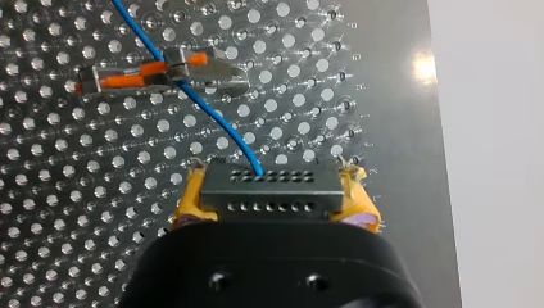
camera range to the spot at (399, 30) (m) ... 0.281
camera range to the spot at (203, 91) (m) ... 0.301
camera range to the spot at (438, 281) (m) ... 0.319
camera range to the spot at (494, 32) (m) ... 0.292
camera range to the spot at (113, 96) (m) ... 0.288
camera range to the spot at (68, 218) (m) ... 0.309
